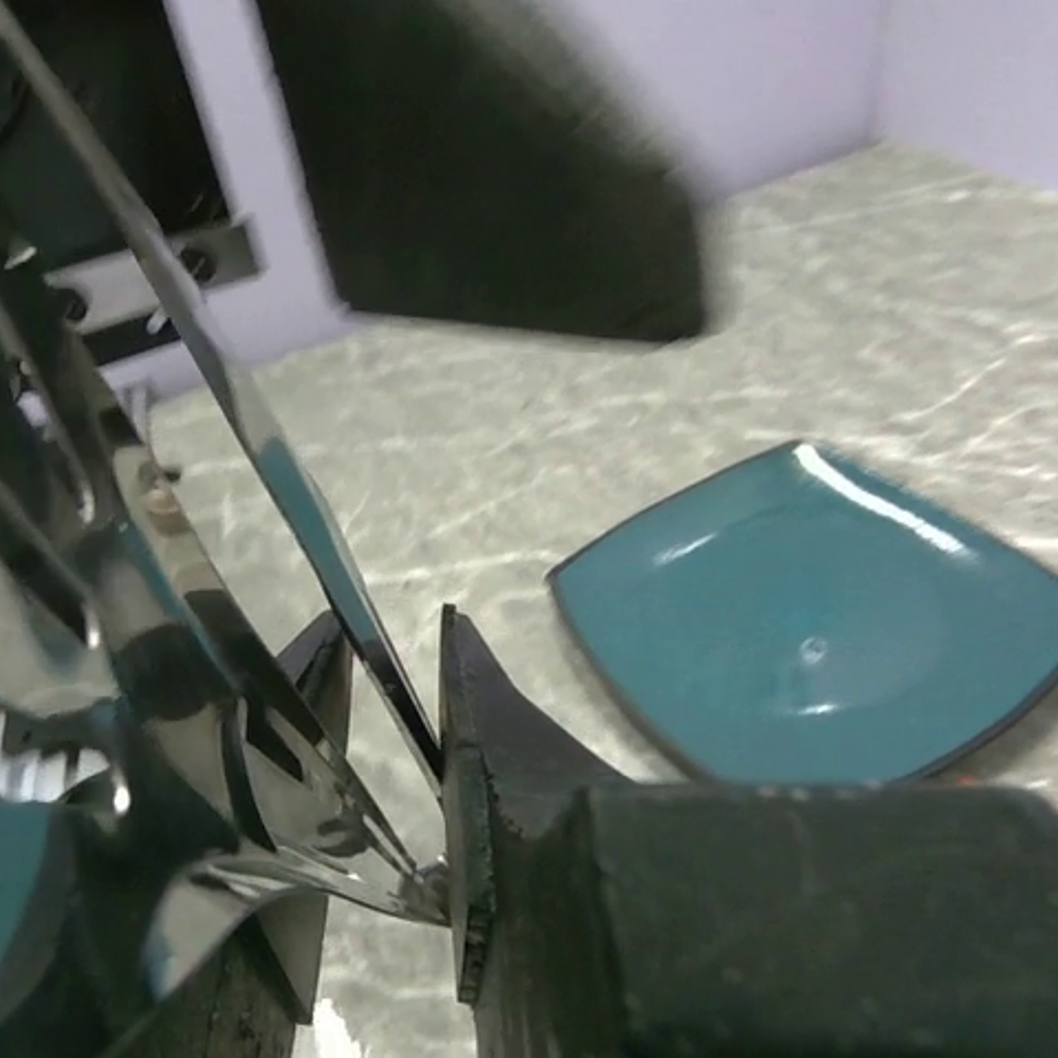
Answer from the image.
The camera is 0.327 m above the countertop.
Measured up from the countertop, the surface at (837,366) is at 0.000 m.
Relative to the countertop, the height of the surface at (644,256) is 0.295 m.
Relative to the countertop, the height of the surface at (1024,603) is 0.022 m.
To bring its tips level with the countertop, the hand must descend 0.221 m.
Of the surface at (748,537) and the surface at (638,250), the surface at (638,250) is higher.
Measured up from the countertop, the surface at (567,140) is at 0.303 m.
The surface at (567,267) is 0.292 m above the countertop.
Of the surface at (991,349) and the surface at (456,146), the surface at (456,146) is higher.
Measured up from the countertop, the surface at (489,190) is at 0.298 m.
